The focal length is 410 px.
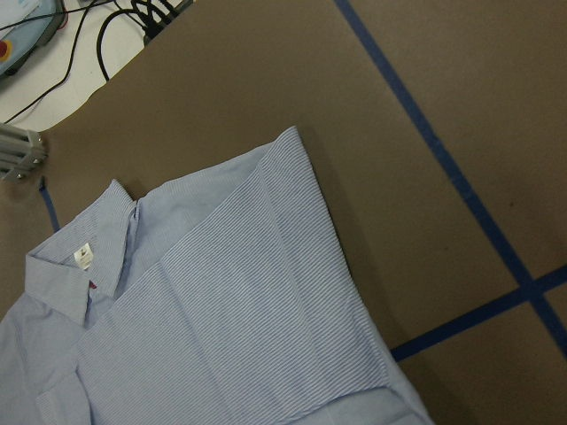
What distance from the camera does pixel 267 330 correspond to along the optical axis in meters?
0.36

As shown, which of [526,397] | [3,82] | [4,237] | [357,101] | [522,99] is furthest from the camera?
[3,82]

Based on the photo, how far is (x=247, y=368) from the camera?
1.174 feet

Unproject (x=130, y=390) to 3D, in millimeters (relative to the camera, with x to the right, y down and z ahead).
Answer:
(-154, 179, 409)

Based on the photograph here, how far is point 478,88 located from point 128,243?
356 millimetres

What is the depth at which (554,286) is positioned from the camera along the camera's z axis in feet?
0.92

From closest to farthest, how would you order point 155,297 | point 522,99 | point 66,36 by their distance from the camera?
1. point 522,99
2. point 155,297
3. point 66,36

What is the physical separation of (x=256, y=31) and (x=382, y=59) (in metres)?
0.13

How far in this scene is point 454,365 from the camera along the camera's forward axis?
0.978 ft

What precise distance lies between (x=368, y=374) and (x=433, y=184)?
155 mm

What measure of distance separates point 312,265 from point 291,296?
0.111 ft

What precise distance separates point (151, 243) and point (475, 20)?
35.7cm

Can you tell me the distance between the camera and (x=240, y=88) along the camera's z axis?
0.40m

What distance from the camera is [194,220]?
0.41 meters

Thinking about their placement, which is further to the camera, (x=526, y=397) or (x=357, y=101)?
(x=357, y=101)

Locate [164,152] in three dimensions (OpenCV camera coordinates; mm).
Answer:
(-127, -62, 434)

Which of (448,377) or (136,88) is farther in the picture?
(136,88)

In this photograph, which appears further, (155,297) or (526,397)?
(155,297)

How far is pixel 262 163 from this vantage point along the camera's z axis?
1.237 ft

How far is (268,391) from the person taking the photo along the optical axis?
347mm

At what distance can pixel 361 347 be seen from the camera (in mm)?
317

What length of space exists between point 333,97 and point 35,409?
472 mm

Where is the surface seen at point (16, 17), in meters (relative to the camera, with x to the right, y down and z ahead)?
(-0.456, -0.330, 0.691)
